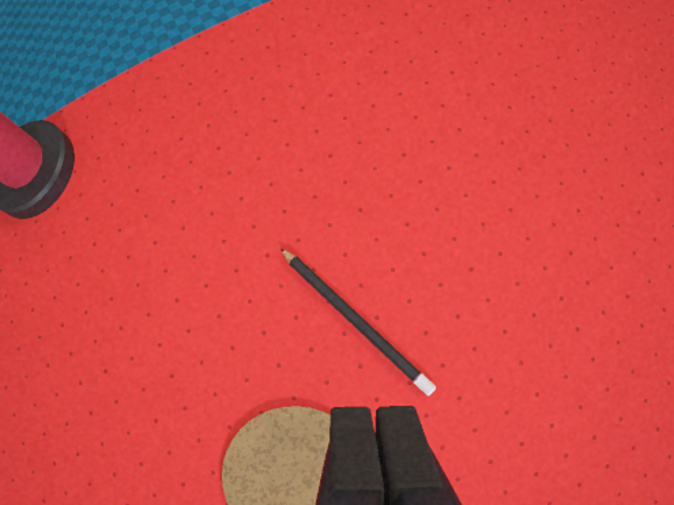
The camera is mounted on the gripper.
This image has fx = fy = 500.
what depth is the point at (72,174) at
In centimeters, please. 38cm
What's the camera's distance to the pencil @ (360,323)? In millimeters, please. 325mm
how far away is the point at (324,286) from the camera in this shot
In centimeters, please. 33cm
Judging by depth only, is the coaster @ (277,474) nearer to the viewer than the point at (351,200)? yes
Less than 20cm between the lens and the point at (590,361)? no
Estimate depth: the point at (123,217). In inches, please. 14in
